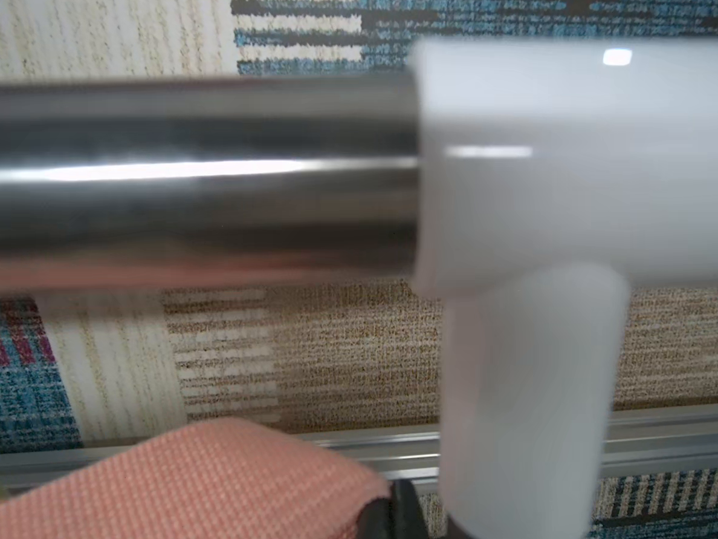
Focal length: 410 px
- How far away from the viewer does the spot at <589, 34> sit, in meters?
- 0.243 m
- Say how far the spot at <589, 34> is from the spot at <177, 61>. Answer in meters.
- 0.243 m
- which one closer to camera, the spot at <40, 302> or the spot at <46, 528>?
- the spot at <46, 528>
- Estimate how far from the lens the spot at <86, 377> is. Answer in meters.
- 0.296 m
- The spot at <7, 412> — depth, in meters?
- 0.302 m
- I'd like the distance from the camera to the spot at <398, 432>. Answer in meters.
- 0.291 m
